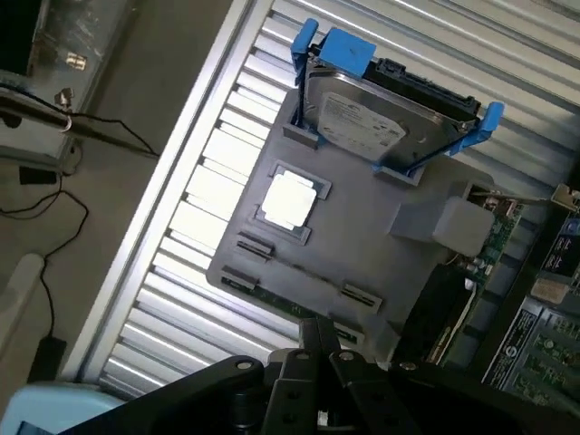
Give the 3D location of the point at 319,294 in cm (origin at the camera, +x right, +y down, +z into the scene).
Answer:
(2.9, 7.0, 34.2)

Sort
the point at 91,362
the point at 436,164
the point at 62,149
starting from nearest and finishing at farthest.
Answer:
the point at 436,164, the point at 91,362, the point at 62,149

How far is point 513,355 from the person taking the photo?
1.076 feet

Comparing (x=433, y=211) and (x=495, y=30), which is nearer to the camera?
(x=433, y=211)

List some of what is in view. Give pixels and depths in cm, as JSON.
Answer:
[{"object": "gray holder", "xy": [363, 249], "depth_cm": 34.0}, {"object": "hard drive", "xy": [372, 122], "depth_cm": 23.7}, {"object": "silver processor", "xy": [290, 199], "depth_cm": 32.9}, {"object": "ram", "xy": [271, 297], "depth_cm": 33.3}]

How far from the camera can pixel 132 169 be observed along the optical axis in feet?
3.972

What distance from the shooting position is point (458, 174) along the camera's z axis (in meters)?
0.338

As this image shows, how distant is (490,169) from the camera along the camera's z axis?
34.5 centimetres

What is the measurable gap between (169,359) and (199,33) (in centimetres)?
114.2

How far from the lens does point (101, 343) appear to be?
1.190 feet

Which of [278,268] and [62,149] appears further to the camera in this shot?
[62,149]

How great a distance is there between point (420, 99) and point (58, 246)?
137.1 centimetres

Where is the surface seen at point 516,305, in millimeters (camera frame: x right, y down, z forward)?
(211, 78, 329)

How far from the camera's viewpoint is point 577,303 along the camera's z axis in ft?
0.886

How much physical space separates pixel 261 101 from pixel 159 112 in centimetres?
96.9

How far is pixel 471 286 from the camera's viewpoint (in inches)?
10.59

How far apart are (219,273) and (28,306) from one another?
1.277m

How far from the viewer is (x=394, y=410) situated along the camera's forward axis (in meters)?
0.078
